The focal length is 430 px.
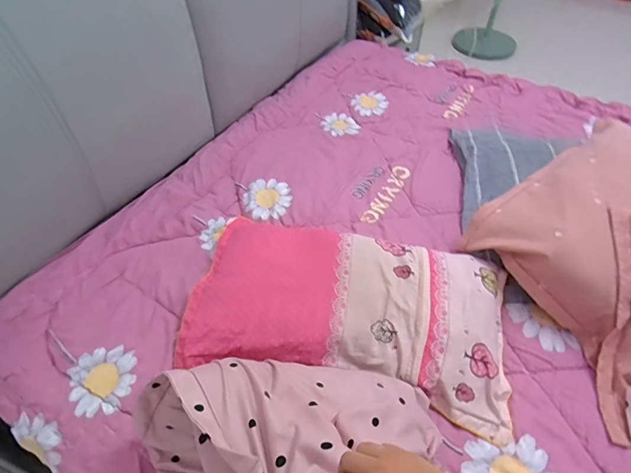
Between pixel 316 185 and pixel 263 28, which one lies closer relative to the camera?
pixel 316 185

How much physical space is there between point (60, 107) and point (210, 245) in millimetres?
426

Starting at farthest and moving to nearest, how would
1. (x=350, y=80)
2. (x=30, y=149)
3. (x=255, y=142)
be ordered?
(x=350, y=80) > (x=255, y=142) > (x=30, y=149)

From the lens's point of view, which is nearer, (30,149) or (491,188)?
(30,149)

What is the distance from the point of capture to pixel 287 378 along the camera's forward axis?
65.8 centimetres

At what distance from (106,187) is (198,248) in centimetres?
24.8

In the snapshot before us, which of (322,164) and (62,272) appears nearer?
(62,272)

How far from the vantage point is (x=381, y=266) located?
920 mm

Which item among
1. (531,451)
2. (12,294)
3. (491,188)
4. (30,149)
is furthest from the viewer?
(491,188)

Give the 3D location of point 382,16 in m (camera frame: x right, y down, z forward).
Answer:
(0.277, -0.912, 1.798)

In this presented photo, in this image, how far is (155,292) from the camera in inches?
38.39

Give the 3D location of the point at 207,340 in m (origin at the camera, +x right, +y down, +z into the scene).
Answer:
(-0.212, 0.204, 0.849)

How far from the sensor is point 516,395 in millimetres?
838

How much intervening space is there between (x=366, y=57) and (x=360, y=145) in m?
0.57

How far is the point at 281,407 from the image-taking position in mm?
585

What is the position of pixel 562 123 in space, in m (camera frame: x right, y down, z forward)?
(0.806, -0.368, 1.412)

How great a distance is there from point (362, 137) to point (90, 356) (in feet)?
3.14

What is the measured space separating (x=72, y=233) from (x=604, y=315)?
3.739 feet

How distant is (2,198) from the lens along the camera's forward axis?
2.832ft

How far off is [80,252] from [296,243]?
538 mm

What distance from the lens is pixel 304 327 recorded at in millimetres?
848

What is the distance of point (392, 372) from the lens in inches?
32.82

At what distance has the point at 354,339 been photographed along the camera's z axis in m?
0.84
